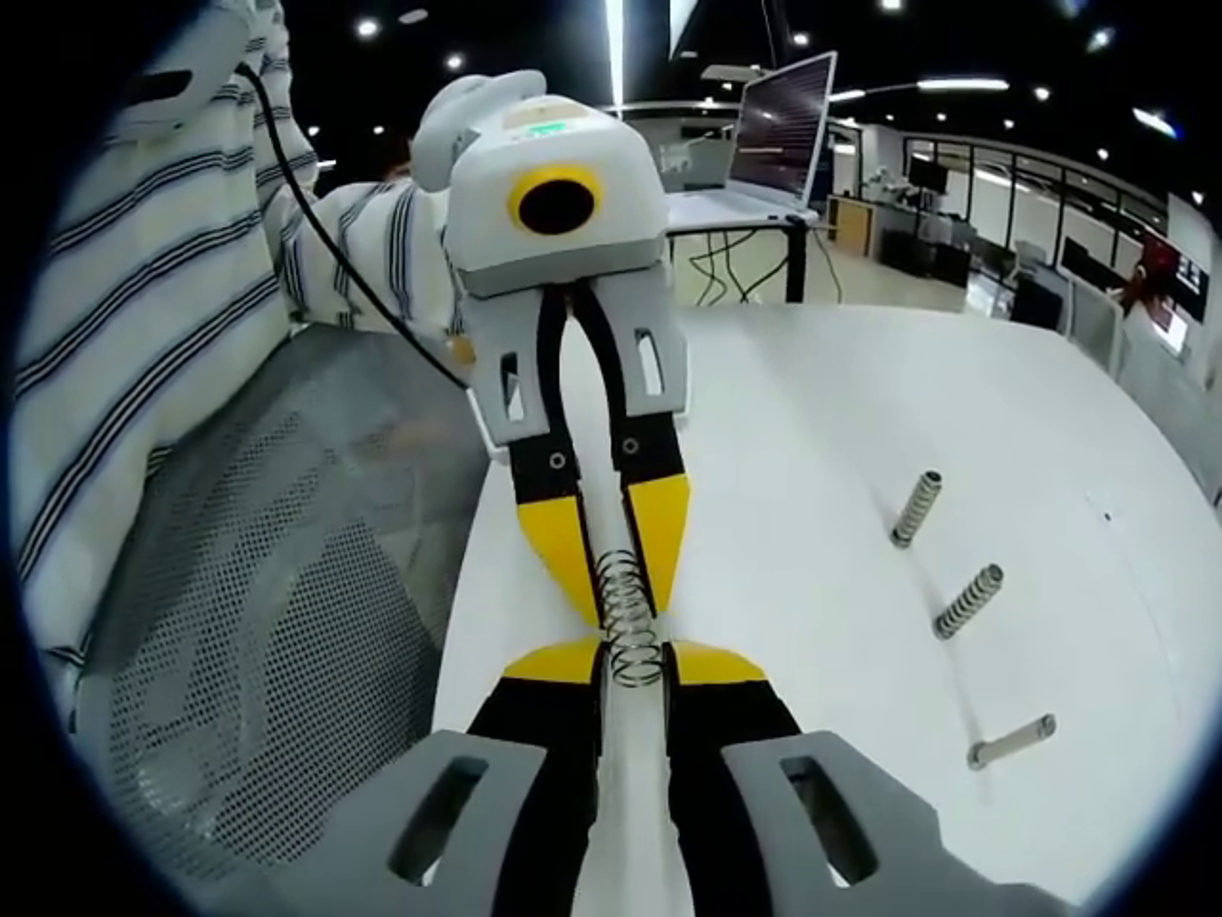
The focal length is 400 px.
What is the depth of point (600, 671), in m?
0.093
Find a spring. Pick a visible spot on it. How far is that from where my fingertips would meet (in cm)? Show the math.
Where the fingertips would meet: pixel (639, 652), depth ≈ 12.5 cm
Spring: pixel (634, 654), depth ≈ 12.0 cm
Ahead = object depth - fingertip depth = 12.0 - 12.5 = -0.5 cm
Right of the fingertips ≈ -0.2 cm
Down from the fingertips ≈ -0.2 cm
Total distance = √(ahead² + right² + down²) = √((-0.5)² + (-0.2)² + (-0.2)²) = 0.6 cm
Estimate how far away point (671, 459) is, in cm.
13.4
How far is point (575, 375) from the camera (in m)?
0.420
